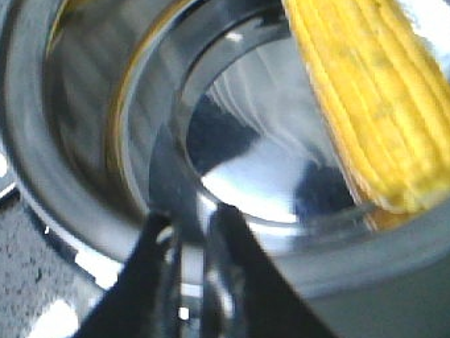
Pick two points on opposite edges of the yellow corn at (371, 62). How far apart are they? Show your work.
Real size ≈ 4.6 cm
Edge pixels: (313, 86), (422, 42)
Size in the image = √((422 - 313)² + (86 - 42)²) = 118 px
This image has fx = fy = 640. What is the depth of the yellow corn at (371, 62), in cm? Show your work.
Distance = focal length · real size / size in the image = 640 · 4.6 / 118 = 24.9 cm
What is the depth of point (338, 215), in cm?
28.7
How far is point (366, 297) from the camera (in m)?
0.19
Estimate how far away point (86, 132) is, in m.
0.30
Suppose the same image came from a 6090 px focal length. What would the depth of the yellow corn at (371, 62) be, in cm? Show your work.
Distance = focal length · real size / size in the image = 6090 · 4.6 / 118 = 237.4 cm
